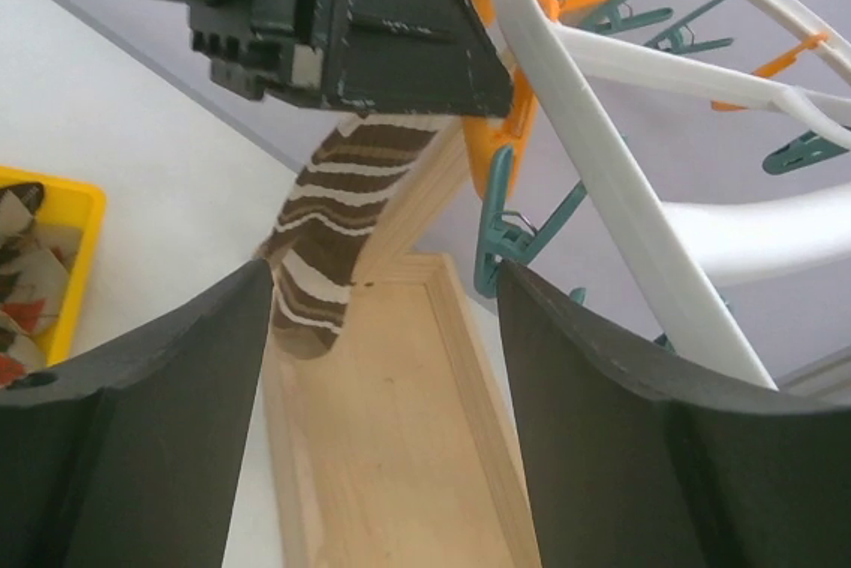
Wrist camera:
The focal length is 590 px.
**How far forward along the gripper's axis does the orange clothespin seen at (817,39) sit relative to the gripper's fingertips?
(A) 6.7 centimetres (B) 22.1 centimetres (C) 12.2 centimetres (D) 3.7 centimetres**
(B) 22.1 centimetres

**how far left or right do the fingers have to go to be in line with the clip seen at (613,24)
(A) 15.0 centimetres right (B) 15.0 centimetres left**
(A) 15.0 centimetres right

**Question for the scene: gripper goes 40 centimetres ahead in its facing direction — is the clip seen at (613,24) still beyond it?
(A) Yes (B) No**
(B) No

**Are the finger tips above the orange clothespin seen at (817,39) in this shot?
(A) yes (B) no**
(B) no

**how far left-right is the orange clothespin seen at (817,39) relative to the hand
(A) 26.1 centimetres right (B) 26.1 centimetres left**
(A) 26.1 centimetres right

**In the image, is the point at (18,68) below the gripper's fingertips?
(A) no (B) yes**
(A) no

